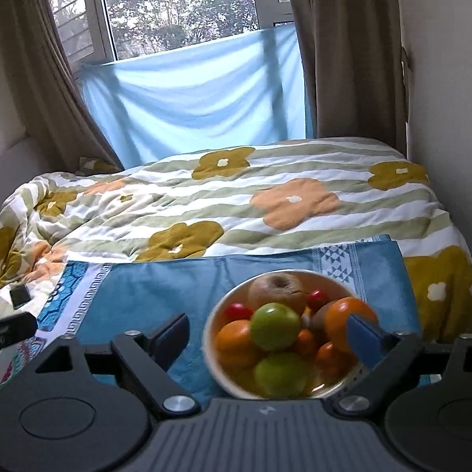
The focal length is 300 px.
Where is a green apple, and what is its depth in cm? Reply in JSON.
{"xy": [276, 325], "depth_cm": 29.7}
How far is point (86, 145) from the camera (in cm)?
155.6
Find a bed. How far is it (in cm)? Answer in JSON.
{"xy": [222, 192], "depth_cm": 107.2}
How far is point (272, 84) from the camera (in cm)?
143.8
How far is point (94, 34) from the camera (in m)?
1.186
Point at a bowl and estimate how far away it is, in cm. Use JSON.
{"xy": [210, 349], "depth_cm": 33.6}
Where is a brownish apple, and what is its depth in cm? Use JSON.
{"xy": [277, 287], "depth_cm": 35.3}
